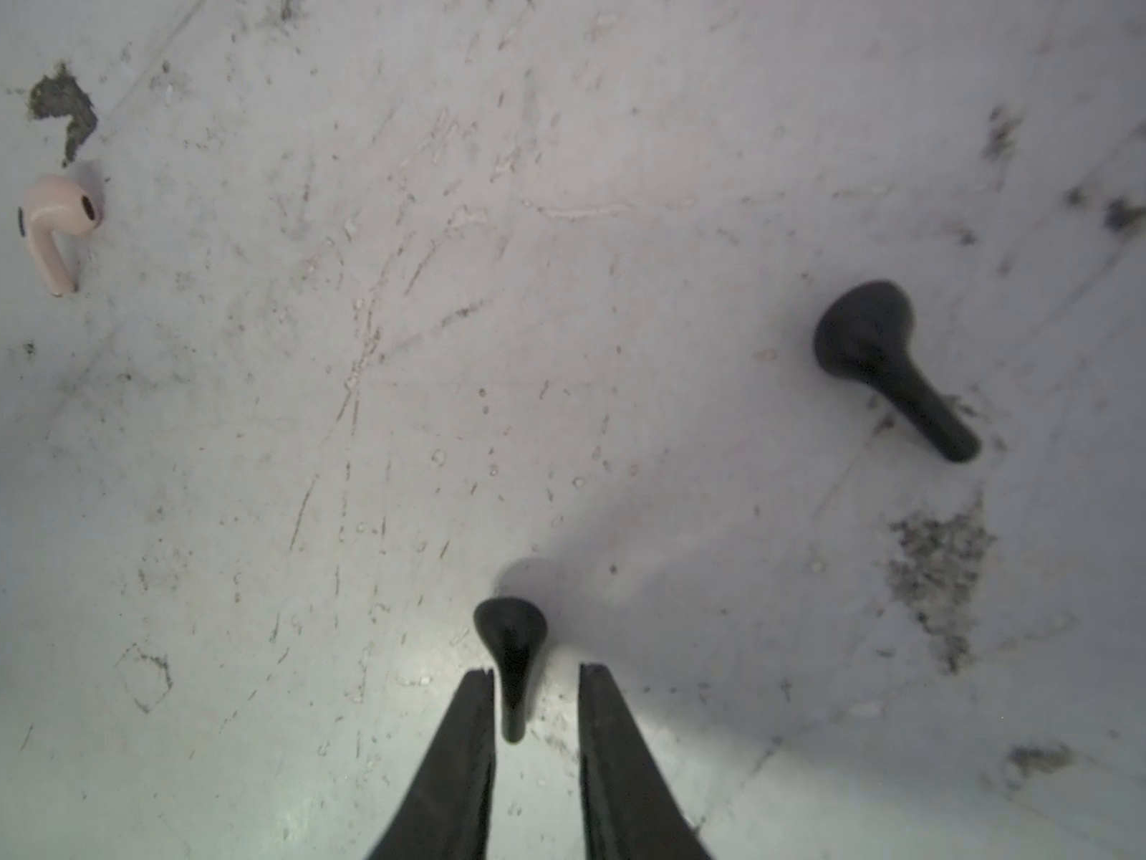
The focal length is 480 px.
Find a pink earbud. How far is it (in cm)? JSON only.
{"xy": [59, 207], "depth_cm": 14.0}
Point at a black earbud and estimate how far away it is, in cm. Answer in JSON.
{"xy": [862, 338], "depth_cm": 8.1}
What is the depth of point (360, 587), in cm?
12.6
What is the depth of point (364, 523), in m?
0.125
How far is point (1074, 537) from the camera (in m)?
0.081
